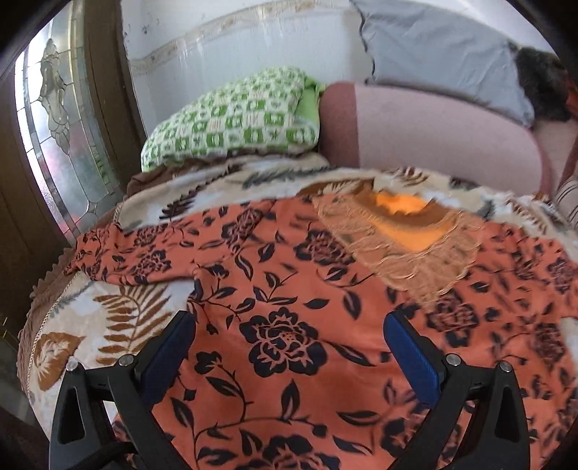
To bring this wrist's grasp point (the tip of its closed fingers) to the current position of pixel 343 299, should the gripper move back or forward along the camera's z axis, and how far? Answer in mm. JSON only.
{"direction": "forward", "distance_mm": 78}

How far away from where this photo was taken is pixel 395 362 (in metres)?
0.151

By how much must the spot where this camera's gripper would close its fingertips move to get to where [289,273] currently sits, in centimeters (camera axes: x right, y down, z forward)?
(0.1, -0.8, 11.0)

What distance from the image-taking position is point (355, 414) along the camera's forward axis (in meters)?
0.122

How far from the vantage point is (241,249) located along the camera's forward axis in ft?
0.886

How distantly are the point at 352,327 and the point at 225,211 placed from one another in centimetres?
25.9

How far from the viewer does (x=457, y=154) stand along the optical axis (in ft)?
1.275

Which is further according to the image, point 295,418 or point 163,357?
point 295,418

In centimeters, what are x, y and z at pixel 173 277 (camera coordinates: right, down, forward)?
(-14.3, 3.6, 25.1)

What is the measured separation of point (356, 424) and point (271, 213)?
0.278m

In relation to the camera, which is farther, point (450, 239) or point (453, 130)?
point (453, 130)

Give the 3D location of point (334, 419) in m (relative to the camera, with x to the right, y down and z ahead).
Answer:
(0.032, 0.119, 0.119)

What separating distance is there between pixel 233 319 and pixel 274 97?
461 mm

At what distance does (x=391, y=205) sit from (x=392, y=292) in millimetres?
161

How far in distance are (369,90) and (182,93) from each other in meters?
0.794

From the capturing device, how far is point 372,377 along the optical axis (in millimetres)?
144

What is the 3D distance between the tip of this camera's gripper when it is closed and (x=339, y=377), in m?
0.079

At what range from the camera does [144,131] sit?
79.3 cm

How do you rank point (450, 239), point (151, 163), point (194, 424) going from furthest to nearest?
point (151, 163)
point (450, 239)
point (194, 424)

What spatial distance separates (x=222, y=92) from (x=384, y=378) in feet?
2.198

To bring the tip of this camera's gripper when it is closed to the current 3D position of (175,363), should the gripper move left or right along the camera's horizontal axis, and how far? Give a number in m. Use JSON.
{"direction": "left", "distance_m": 0.051}

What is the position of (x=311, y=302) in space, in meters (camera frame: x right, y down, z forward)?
(0.023, 0.052, 0.211)

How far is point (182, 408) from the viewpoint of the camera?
0.127 metres

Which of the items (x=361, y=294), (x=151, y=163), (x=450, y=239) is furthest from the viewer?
(x=151, y=163)

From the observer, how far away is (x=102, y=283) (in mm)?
257

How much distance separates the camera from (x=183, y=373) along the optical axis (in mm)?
151

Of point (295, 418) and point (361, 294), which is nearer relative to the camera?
point (295, 418)
